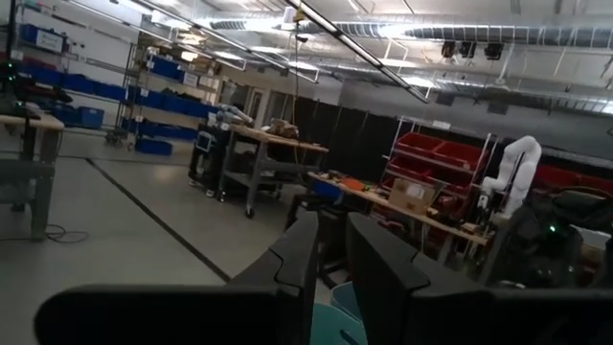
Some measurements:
The real-world distance between pixel (178, 47) and pixel (317, 68) is approximately 249cm.
The distance from the camera to pixel (334, 28) is 397cm.
The depth at pixel (329, 45) is 502cm.
Of the two, pixel (41, 264) and pixel (178, 47), the farther is pixel (178, 47).
When pixel (317, 68) and pixel (365, 48) are compared by camera distance, the farther is pixel (317, 68).
Pixel (235, 134) is at a depth of 400cm.
distance from pixel (41, 264) to pixel (329, 45) is roughly 456cm
Straight-line distance, pixel (365, 48) to pixel (334, 28): 79cm.
